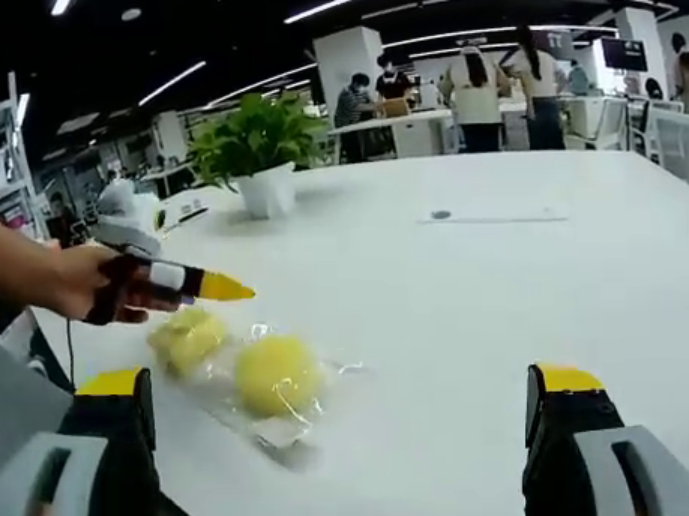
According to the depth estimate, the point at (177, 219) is 41.2 inches from the camera.
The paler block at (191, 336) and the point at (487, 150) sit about 106.1 inches from each other.
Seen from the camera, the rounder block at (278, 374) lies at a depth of 10.4 inches.
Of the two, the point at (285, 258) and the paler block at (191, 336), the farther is the point at (285, 258).
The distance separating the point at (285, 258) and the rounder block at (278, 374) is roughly 12.7 inches.
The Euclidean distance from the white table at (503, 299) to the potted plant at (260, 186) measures 24.4 inches.
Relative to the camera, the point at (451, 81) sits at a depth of 89.1 inches.
